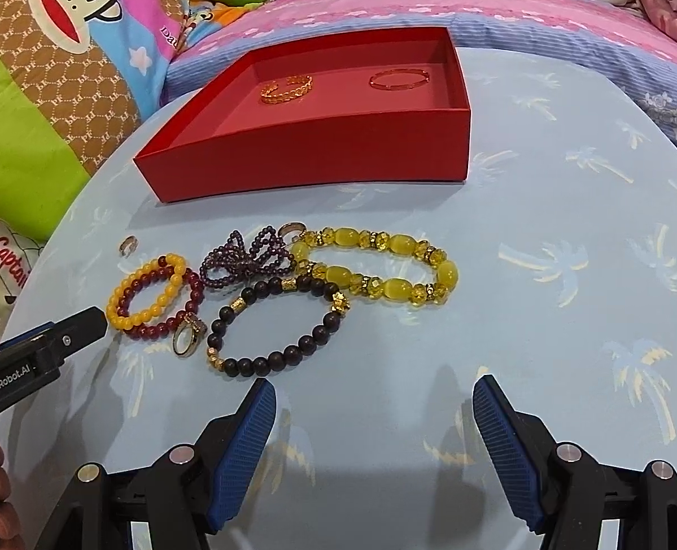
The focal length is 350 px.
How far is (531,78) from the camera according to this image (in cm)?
29.1

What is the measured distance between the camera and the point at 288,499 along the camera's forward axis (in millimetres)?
118

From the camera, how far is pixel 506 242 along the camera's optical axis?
6.70 inches

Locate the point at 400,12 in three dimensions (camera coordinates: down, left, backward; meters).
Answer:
(-0.419, -0.085, -0.435)

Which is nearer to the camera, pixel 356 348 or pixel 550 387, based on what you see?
pixel 550 387

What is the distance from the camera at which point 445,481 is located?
11.1 cm

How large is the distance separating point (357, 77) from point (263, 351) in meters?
0.317

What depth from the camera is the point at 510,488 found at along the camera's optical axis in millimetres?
70

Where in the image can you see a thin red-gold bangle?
(399, 79)

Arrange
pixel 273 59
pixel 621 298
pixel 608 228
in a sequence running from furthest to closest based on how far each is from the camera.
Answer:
pixel 273 59 → pixel 608 228 → pixel 621 298

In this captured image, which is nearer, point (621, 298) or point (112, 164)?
point (621, 298)

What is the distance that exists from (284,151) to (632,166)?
0.256 m

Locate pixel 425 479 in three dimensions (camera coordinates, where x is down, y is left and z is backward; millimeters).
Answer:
(77, -31, -113)

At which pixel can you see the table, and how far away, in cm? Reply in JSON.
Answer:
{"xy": [569, 311], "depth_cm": 13.8}

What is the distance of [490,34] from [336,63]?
9.09 inches

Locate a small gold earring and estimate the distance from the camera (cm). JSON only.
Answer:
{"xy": [129, 245], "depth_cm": 24.5}

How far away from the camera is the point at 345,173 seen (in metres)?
0.214

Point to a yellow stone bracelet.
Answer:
[378,267]

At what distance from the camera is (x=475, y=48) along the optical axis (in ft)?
1.213

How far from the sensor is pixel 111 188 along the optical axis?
0.323 m

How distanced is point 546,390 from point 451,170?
136 mm

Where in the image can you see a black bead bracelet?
(275,328)

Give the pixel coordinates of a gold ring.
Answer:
(185, 340)
